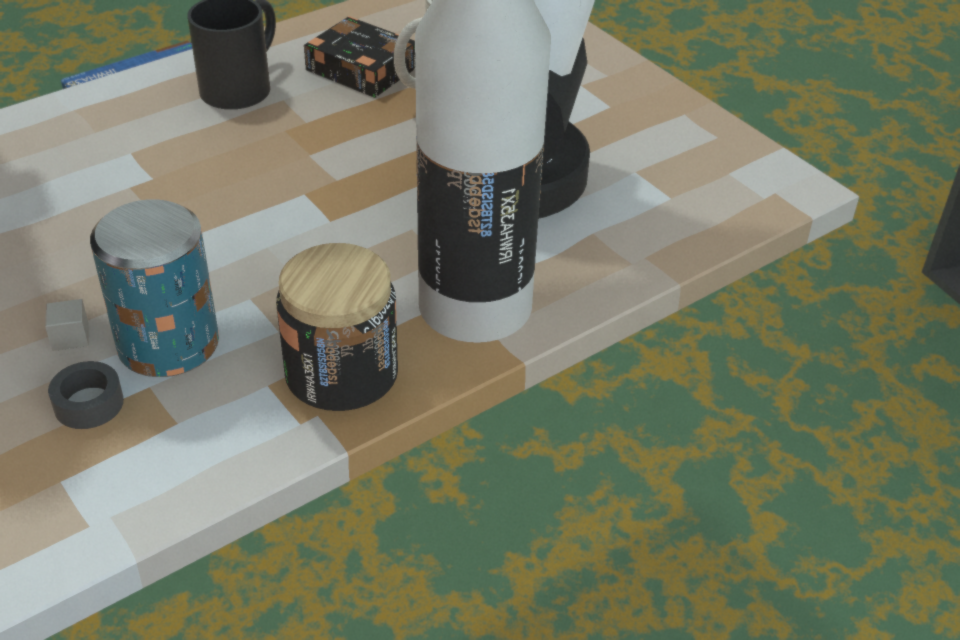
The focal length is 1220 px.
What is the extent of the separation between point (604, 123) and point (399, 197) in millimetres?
220

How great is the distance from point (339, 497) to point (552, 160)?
1.013 m

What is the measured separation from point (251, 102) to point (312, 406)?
1.315ft

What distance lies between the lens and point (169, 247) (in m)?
0.813

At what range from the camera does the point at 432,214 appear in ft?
2.783

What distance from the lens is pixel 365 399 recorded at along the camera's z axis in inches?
33.42

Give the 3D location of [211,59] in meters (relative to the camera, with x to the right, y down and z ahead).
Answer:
(-0.243, -0.236, 1.102)

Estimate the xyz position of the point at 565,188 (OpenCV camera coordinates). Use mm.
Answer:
(71, -109, 1013)

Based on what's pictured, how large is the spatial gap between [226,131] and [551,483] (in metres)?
0.998

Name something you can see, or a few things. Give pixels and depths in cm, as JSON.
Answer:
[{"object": "can", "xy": [156, 287], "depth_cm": 81.7}]

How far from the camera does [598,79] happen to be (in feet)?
3.905

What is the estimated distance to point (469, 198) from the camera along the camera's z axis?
822 millimetres

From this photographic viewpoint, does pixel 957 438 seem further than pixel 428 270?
Yes

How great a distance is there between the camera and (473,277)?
86.9cm

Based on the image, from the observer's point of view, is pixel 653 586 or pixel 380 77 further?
pixel 653 586

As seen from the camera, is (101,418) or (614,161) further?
(614,161)

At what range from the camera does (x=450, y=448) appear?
198.9 cm

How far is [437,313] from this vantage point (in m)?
0.907
